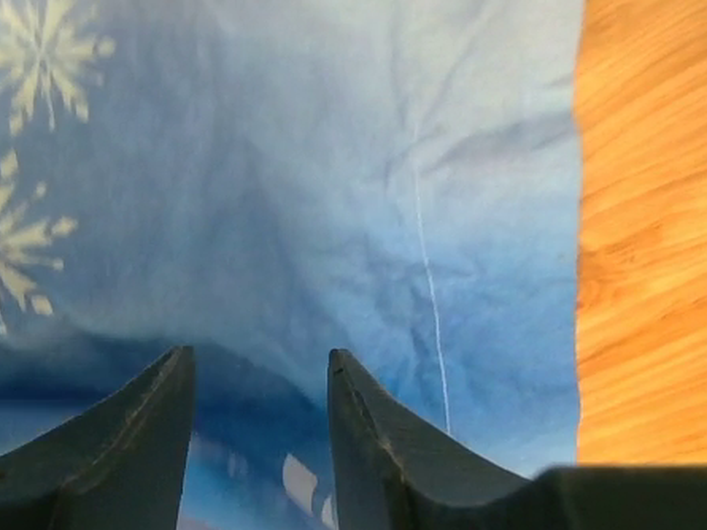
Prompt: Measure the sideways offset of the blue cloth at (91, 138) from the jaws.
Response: Left 2.1 inches.

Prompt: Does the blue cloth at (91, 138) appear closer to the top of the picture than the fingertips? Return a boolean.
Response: True.

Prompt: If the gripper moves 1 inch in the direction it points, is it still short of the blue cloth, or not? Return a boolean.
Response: True

